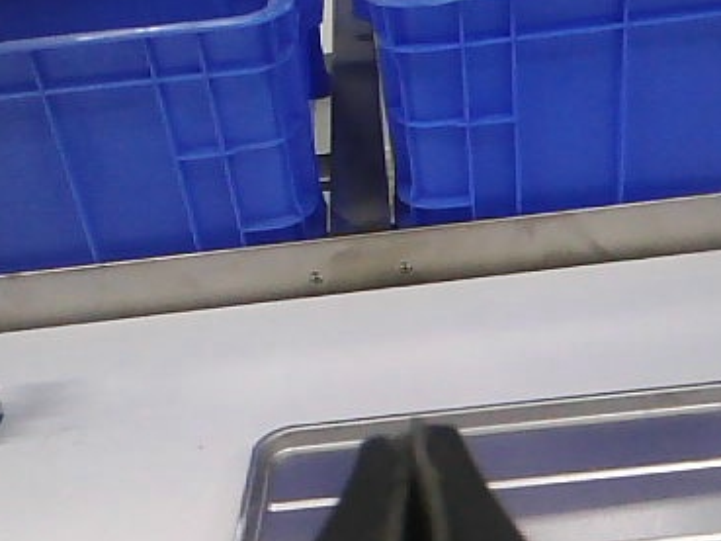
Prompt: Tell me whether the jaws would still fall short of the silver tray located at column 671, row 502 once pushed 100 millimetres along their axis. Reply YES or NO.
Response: YES

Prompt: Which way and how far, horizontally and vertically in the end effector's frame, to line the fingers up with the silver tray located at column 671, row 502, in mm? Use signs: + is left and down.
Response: -109, 168

